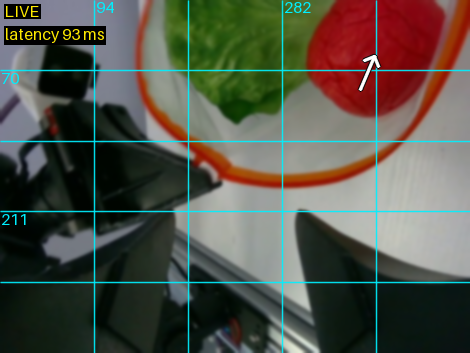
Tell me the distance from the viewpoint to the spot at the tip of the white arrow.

about 15.1 cm

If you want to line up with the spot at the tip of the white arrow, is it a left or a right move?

right

